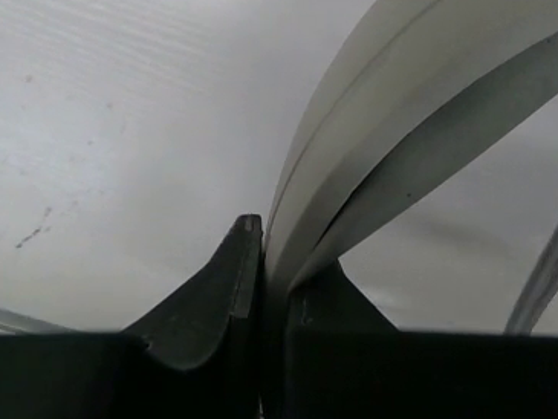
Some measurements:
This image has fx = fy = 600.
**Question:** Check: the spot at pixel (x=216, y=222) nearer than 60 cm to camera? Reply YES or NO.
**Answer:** YES

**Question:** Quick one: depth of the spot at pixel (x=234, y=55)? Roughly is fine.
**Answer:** about 37 cm

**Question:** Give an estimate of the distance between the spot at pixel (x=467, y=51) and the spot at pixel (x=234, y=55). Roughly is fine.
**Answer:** about 30 cm

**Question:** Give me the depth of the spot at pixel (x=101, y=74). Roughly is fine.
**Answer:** about 38 cm

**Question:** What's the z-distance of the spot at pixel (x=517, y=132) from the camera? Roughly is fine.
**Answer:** about 39 cm

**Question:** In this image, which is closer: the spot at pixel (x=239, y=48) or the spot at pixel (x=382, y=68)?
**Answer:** the spot at pixel (x=382, y=68)

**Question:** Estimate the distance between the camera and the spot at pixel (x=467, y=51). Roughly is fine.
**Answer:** about 8 cm

